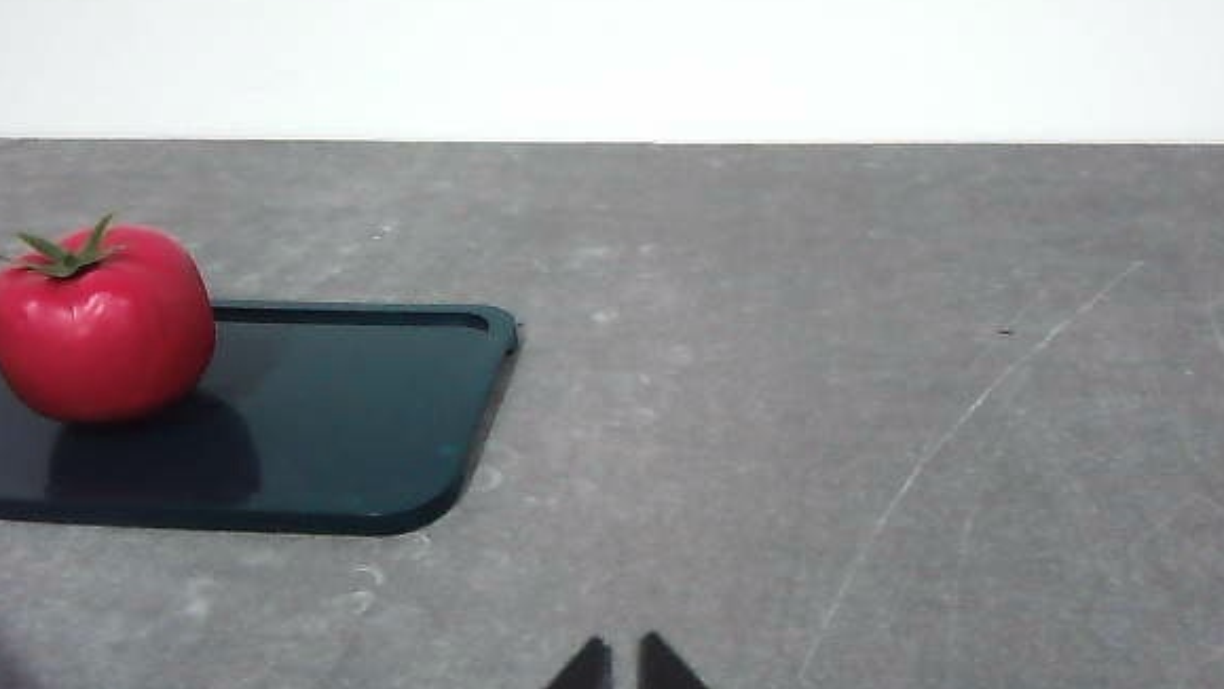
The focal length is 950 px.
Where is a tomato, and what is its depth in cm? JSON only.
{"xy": [98, 320], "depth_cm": 34.2}
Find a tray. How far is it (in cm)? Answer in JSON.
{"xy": [337, 419], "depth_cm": 38.0}
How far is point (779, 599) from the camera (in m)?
0.297
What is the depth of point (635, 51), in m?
0.654
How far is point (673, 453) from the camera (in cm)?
36.5
